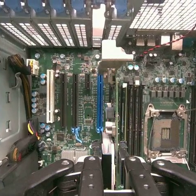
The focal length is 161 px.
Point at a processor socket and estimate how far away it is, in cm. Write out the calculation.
Pixel: (165, 131)
Opposite edges: (144, 133), (187, 133)
Size in pixels = 187 - 144 = 43 px
Actual size ≈ 7.7 cm
Depth = focal length · actual size / size in pixels = 161 · 7.7 / 43 = 28.8 cm
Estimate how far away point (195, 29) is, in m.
0.233
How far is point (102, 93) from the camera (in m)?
0.270
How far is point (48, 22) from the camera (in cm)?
16.9
